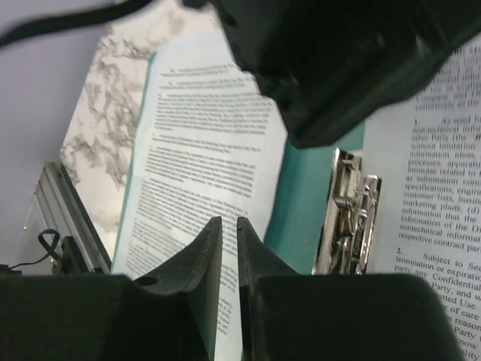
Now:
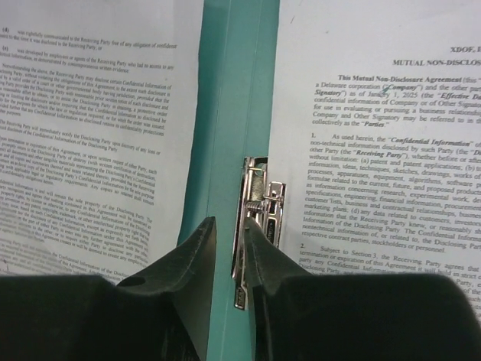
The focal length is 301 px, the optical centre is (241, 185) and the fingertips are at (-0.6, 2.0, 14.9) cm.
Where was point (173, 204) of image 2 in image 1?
[265, 197]
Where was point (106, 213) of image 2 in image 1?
[215, 207]
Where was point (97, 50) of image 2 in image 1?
[225, 73]
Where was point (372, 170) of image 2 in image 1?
out of view
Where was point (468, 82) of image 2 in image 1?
out of view
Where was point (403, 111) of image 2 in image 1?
out of view
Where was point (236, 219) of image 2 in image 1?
[324, 214]
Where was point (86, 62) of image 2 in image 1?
[216, 83]
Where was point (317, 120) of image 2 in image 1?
[422, 105]
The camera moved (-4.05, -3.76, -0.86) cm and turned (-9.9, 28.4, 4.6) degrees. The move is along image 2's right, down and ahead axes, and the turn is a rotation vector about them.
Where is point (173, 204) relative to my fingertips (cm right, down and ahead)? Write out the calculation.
Match in image 1: (265, 197)
Lens distortion: small
With the camera's turn undone = (265, 197) rotated by (9.9, -28.4, -4.6) degrees = (106, 147)
Disparity in x = 106 - 173 = -67 px
Pixels from centre = 106 - 241 = -135 px
Depth = (focal length * move right - pixels from centre * move ahead) / disparity = (301 * (-4.05) - (-135) * (-0.86)) / (-67) = (-1219.05 - 116.1) / (-67) = -1335.15 / (-67) = 19.9 cm
Right of the camera = (x - centre x) * depth / focal length = (173 - 241) * 19.9 / 301 = -4.5 cm
Down from the camera = (y - centre y) * depth / focal length = (204 - 185) * 19.9 / 301 = 1.3 cm
From the fingertips = (right, down, depth) - fingertips = (-4.5, 1.3, 19.9) - (-0.6, 2.0, 14.9) = (-3.9, -0.7, 5.0) cm
Would the fingertips close on that exact spot? no
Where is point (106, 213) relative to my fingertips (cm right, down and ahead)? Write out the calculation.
Match in image 1: (215, 207)
Lens distortion: small
With the camera's turn undone = (215, 207) rotated by (9.9, -28.4, -4.6) degrees = (43, 162)
Disparity in x = 43 - 106 = -63 px
Pixels from centre = 43 - 241 = -198 px
Depth = (focal length * move right - pixels from centre * move ahead) / disparity = (301 * (-4.05) - (-198) * (-0.86)) / (-63) = (-1219.05 - 170.28) / (-63) = -1389.33 / (-63) = 22.1 cm
Right of the camera = (x - centre x) * depth / focal length = (106 - 241) * 22.1 / 301 = -9.9 cm
Down from the camera = (y - centre y) * depth / focal length = (213 - 185) * 22.1 / 301 = 2.1 cm
From the fingertips = (right, down, depth) - fingertips = (-9.9, 2.1, 22.1) - (-0.6, 2.0, 14.9) = (-9.3, 0.1, 7.2) cm
Would the fingertips close on that exact spot? no
